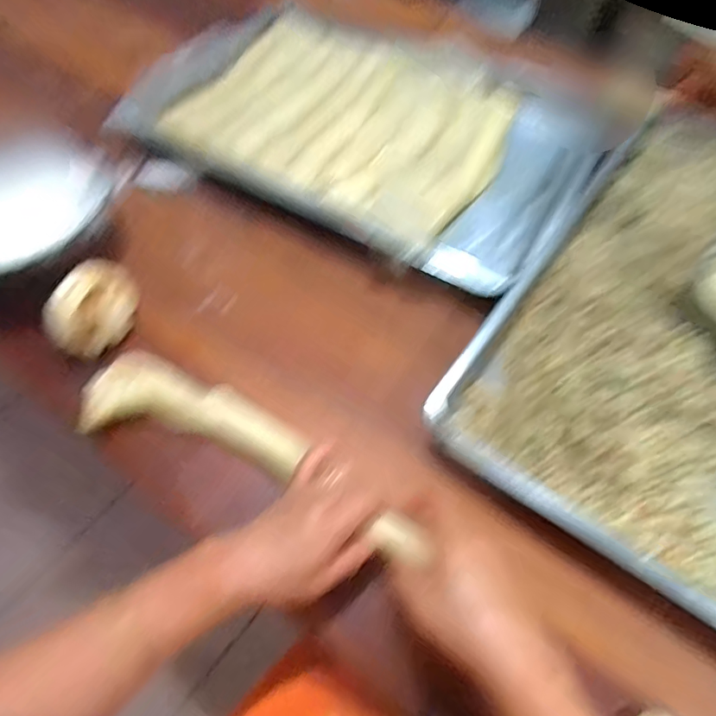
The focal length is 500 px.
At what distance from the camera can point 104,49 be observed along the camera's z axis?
116.9cm

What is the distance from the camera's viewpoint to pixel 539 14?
1523 mm

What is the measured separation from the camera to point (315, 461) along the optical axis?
1.448ft

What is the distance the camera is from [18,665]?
0.317m

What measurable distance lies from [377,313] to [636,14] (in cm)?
148.2

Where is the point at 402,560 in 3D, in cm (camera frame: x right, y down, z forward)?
(3.5, 15.9, 39.4)

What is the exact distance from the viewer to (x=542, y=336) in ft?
1.715

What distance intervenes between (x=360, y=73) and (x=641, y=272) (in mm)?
519

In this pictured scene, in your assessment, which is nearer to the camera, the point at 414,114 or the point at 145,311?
the point at 145,311

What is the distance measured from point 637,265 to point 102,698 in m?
0.606

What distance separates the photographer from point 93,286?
21.25 inches

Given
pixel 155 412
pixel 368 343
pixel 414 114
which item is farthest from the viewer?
pixel 414 114

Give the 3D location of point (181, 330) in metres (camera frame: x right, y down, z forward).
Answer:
(-0.202, -0.031, 0.573)

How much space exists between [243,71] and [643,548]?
838 mm

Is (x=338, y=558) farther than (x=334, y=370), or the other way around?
(x=334, y=370)

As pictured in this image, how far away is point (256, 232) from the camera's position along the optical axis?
0.639 m

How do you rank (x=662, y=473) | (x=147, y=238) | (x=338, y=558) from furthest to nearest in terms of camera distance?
(x=147, y=238)
(x=662, y=473)
(x=338, y=558)

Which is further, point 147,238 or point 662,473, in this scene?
point 147,238

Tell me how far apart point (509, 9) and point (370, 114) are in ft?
3.854

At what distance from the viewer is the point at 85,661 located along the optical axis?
0.329 m

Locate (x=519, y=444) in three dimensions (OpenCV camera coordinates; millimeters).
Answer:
(154, 82, 474)

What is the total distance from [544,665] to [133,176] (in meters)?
0.754

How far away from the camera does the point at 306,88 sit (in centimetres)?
76.3
